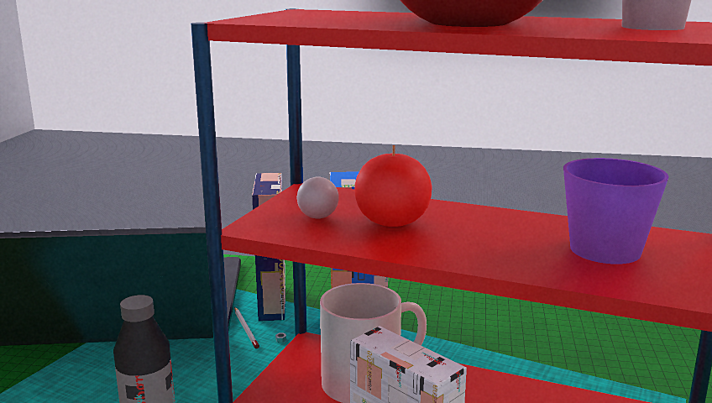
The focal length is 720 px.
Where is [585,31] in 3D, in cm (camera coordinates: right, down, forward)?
(18.1, -13.4, 56.9)

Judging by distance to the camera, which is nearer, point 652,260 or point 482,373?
point 652,260

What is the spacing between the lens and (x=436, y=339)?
93.3 cm

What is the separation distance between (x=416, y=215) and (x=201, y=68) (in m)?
0.243

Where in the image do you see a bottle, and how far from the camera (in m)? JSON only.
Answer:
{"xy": [142, 355], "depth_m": 0.679}

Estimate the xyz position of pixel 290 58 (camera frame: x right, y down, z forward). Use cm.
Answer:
(-7.4, -16.0, 80.5)

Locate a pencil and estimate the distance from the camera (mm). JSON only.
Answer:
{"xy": [247, 328], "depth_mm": 947}

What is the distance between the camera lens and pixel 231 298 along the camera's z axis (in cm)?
101.8

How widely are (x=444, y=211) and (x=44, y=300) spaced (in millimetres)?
479

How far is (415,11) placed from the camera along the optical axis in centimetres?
61.2

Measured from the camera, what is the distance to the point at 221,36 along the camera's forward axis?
0.631 m

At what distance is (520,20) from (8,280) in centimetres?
61.7

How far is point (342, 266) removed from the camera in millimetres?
657

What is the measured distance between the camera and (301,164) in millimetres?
849

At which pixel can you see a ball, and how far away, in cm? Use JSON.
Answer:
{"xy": [317, 197], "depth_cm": 71.7}

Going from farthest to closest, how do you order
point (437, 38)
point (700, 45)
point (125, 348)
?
point (125, 348)
point (437, 38)
point (700, 45)

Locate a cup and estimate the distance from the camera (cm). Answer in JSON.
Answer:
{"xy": [611, 209], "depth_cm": 61.0}

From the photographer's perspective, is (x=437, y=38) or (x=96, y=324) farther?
(x=96, y=324)

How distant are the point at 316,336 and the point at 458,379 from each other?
37.5 centimetres

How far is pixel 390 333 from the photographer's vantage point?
0.614 metres

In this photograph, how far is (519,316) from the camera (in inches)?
39.21
